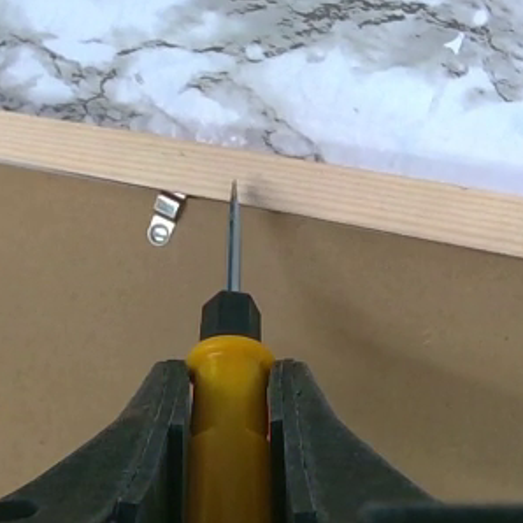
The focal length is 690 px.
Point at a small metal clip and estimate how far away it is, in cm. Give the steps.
Location: (169, 204)
Opposite edges: (153, 244), (172, 193)
Size in the image = √((172 − 153)² + (244 − 193)²) = 54 px
Physical size ≈ 1.7 cm
Distance = focal length × physical size ÷ size in the image = 690 × 1.7 ÷ 54 = 21.7 cm
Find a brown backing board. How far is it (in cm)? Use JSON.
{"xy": [509, 379], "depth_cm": 18.9}
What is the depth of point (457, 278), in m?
0.19
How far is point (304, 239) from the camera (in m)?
0.20
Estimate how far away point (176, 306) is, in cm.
21.4
